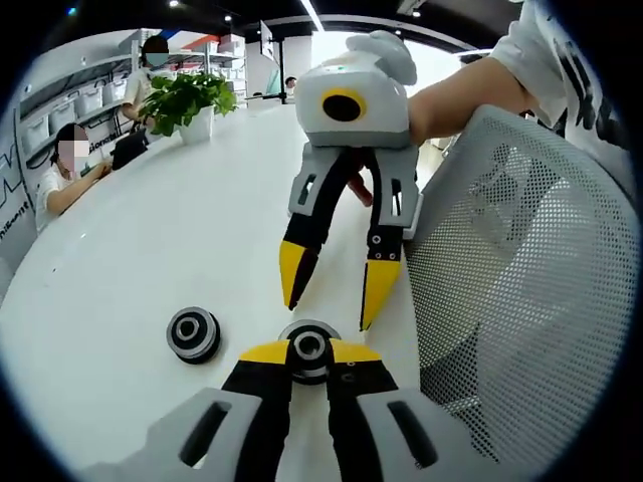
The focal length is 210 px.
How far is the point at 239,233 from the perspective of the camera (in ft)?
0.754

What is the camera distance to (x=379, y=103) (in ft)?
0.326

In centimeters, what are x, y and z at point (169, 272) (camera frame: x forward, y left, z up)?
(18.5, 16.0, -2.9)

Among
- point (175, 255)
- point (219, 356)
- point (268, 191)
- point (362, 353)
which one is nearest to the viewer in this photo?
point (362, 353)

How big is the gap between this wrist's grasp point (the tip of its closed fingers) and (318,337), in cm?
1.2

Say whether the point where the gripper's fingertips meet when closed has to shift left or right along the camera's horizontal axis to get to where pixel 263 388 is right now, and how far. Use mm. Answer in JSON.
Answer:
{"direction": "left", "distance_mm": 24}

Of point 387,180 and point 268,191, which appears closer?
point 387,180

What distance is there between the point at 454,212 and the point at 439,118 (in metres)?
0.108

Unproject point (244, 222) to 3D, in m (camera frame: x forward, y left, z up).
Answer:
(0.245, 0.090, 0.028)

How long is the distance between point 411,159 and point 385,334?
0.129m

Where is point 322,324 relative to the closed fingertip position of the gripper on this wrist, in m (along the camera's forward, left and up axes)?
(0.020, 0.002, 0.005)

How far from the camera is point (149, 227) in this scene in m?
0.245

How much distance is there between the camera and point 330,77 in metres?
0.091

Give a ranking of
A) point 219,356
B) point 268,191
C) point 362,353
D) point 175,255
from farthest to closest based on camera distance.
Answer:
point 268,191 > point 175,255 > point 219,356 > point 362,353

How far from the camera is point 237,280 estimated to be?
181 millimetres

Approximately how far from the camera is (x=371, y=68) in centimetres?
8.5

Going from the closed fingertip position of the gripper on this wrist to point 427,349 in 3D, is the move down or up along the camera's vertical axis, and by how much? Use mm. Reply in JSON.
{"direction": "down", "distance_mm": 28}

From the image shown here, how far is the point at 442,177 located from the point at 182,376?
0.313m

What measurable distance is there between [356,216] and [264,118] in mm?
861

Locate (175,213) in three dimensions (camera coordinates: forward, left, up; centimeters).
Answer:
(26.8, 21.8, 4.8)

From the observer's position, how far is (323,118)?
118 mm

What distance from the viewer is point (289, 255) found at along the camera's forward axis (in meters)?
0.150

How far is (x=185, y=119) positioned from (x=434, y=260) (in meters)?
0.777

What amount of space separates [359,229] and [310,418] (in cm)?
19.1

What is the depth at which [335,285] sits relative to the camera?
0.589 feet

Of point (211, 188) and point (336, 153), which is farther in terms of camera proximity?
point (211, 188)
